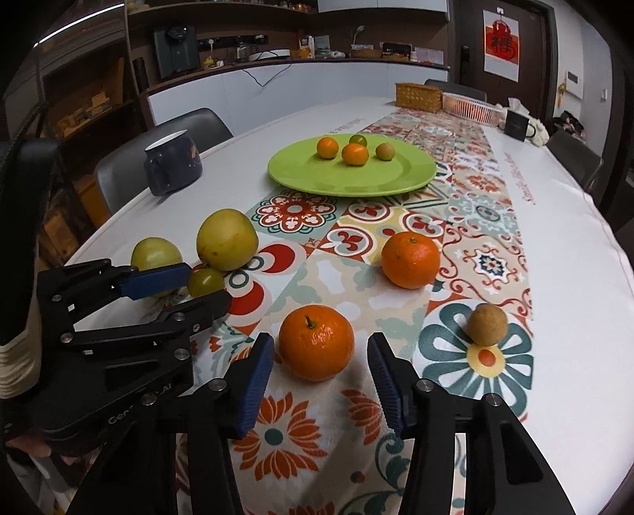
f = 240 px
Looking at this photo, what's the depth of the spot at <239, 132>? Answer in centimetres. I'd estimate 103.1 cm.
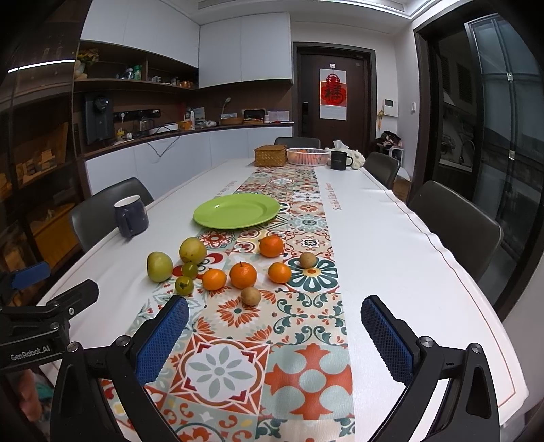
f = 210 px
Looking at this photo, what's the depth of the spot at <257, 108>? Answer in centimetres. I'd estimate 206.9 cm.
